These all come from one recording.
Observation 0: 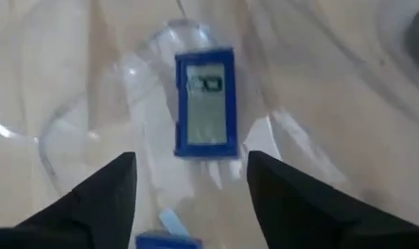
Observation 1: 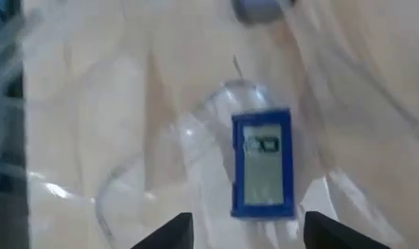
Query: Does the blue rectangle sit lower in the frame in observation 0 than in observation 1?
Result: No.
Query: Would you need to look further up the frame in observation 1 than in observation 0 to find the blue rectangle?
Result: No.
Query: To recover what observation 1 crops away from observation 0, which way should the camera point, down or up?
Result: Down.
